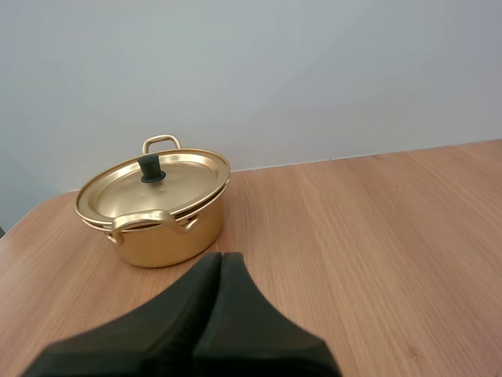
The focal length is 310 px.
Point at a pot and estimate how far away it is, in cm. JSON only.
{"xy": [161, 236], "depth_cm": 29.4}
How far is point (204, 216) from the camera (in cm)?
31.5
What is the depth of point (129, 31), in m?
0.39
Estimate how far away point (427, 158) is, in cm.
46.1
